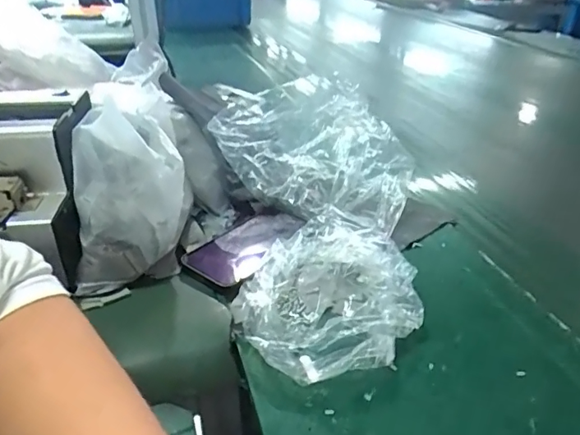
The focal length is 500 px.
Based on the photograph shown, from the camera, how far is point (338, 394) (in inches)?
15.20

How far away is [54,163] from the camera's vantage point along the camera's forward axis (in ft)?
1.556

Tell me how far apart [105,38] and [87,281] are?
66.21 inches

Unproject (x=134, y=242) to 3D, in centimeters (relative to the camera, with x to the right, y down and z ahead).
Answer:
(-14.7, 2.4, 47.2)

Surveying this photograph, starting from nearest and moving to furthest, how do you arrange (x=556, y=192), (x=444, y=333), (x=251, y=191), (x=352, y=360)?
(x=352, y=360) < (x=444, y=333) < (x=251, y=191) < (x=556, y=192)

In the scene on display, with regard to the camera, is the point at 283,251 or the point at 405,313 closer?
the point at 405,313

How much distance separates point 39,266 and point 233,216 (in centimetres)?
28.5

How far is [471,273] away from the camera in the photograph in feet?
1.723

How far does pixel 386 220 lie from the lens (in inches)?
23.83

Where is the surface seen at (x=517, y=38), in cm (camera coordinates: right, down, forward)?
(82.7, -65.3, 182.2)

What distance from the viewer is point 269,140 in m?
0.657

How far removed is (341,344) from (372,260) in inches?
3.77

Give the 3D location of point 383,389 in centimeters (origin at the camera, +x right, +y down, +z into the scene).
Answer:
(7.3, 13.4, 39.0)

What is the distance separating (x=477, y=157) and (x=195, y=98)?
2.072ft

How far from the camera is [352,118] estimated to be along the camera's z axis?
0.674m

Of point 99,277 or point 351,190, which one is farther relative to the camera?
point 351,190

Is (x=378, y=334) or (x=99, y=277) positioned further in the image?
(x=99, y=277)

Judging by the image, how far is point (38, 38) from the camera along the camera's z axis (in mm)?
634

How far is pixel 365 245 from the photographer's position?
0.474 metres

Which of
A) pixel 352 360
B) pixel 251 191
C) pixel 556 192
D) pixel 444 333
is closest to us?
pixel 352 360

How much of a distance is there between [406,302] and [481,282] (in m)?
0.109

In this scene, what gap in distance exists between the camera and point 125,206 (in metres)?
0.470

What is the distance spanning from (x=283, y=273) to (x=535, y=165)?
98.5cm
